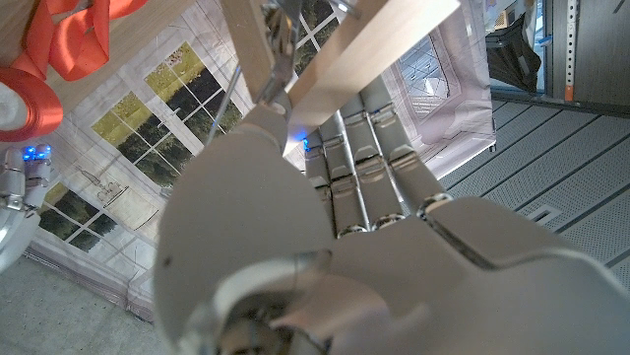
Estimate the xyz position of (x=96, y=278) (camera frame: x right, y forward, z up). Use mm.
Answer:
(-778, 799, -321)

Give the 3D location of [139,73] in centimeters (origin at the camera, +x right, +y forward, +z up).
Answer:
(-44.4, 56.9, 26.1)

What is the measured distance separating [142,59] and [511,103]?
8.233 feet

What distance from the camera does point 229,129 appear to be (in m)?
0.661

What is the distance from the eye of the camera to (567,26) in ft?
4.283

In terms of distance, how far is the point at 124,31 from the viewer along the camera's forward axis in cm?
42.9

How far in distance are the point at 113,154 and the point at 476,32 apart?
3.714 ft

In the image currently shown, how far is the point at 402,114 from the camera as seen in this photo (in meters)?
0.731

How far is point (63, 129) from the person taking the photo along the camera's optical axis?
23.14 inches

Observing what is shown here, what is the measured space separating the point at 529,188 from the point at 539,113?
0.699 metres

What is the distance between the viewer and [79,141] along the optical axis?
60.6cm

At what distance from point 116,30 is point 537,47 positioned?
7.392 ft

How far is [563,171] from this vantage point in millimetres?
1309

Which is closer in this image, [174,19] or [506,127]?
[174,19]

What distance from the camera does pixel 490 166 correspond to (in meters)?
1.575

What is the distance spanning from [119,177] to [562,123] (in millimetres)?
2492

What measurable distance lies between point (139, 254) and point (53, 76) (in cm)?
58.8

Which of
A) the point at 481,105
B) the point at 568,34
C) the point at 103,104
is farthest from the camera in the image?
the point at 568,34

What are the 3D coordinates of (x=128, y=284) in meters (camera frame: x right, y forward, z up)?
(-0.693, 0.835, -0.356)

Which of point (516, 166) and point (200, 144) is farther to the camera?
point (516, 166)

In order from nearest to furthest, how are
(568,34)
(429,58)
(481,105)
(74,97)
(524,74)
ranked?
(74,97) → (429,58) → (481,105) → (568,34) → (524,74)

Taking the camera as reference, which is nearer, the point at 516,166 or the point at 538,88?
the point at 516,166

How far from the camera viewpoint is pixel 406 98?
70.9 centimetres
